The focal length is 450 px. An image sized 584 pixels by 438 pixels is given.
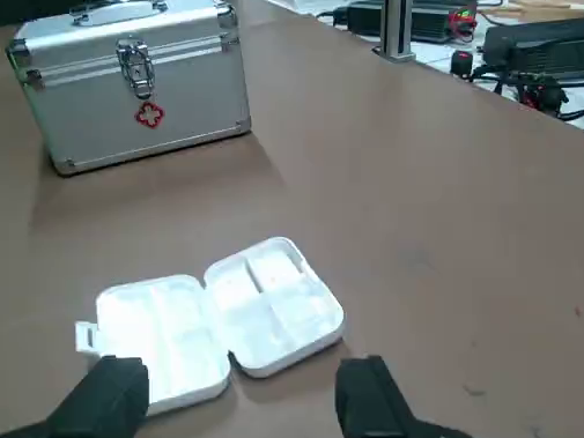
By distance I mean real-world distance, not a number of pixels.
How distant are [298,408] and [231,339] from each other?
6.2 cm

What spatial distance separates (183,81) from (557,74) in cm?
52.5

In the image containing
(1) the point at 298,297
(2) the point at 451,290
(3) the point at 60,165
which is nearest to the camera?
(1) the point at 298,297

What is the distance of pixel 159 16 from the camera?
0.49 m

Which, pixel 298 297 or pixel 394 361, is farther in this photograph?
pixel 298 297

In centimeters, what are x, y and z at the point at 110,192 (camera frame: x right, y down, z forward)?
(-20.4, -3.0, 49.5)

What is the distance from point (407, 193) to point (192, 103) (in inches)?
10.85

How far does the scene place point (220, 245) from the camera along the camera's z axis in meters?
0.40

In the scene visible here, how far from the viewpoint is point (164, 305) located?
320 millimetres

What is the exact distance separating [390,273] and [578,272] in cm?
13.7

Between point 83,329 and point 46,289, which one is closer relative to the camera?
point 83,329

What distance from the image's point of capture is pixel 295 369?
0.28 metres

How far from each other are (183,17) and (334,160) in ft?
0.76

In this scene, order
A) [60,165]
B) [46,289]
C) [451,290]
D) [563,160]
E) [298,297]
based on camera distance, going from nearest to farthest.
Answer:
1. [298,297]
2. [451,290]
3. [46,289]
4. [563,160]
5. [60,165]

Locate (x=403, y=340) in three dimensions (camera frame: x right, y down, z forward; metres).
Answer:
(0.073, 0.081, 0.299)

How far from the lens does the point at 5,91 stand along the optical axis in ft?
2.84

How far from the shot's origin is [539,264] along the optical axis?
13.71 inches

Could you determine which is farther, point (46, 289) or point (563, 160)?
point (563, 160)

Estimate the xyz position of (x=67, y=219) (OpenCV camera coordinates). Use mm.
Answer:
(-234, 0, 455)

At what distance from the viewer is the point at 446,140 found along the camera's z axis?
20.91 inches

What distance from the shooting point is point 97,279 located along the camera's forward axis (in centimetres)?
37.2

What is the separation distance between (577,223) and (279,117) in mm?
386

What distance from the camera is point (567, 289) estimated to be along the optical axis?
32.5cm
